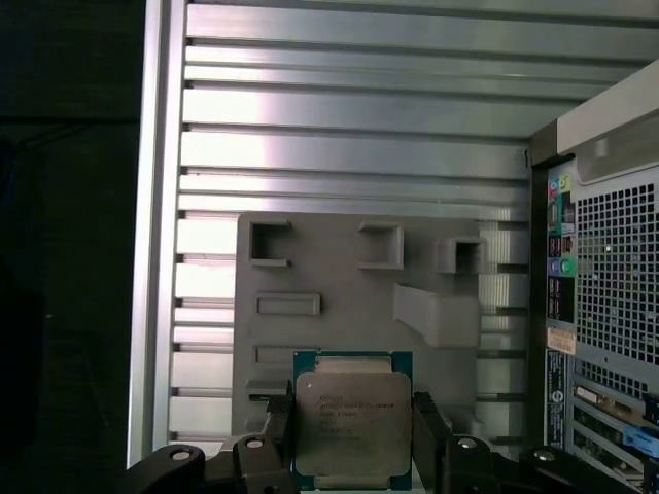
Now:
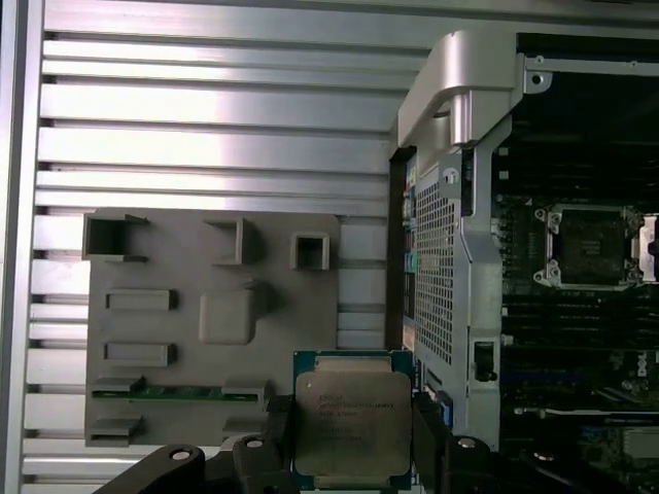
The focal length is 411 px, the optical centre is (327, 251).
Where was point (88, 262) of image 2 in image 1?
[232, 267]
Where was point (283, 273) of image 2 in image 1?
[427, 277]
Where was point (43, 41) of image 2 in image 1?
[186, 48]
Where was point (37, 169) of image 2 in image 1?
[179, 174]
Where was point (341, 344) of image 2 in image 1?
[482, 346]
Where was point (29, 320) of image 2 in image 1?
[173, 324]
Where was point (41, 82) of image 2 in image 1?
[183, 88]
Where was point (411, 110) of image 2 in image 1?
[590, 119]
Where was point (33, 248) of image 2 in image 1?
[176, 252]
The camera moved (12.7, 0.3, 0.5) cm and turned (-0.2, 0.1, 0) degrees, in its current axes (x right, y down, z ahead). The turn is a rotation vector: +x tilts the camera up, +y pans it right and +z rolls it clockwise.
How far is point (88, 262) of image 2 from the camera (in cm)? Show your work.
In image 1: (232, 267)
Lens distortion: small
Corrected for the turn = (232, 267) rotated by (0.2, -0.1, 0) degrees = (231, 266)
Parallax in x = 231 − 88 = 143 px
Pixels from centre = 231 − 327 = -96 px
Depth = (focal length × move right − pixels from centre × move ahead) / parallax = (411 × 12.7 − (-96) × 0.5) / 143 = (5219.7 − (-48)) / 143 = 5267.7 / 143 = 36.8 cm
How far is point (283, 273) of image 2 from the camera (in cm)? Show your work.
In image 1: (427, 277)
Lens distortion: small
Corrected for the turn = (427, 277) rotated by (0.2, -0.1, 0) degrees = (426, 276)
Parallax in x = 426 − 283 = 143 px
Pixels from centre = 426 − 327 = 99 px
Depth = (focal length × move right − pixels from centre × move ahead) / parallax = (411 × 12.7 − 99 × 0.5) / 143 = (5219.7 − 49.5) / 143 = 5170.2 / 143 = 36.2 cm
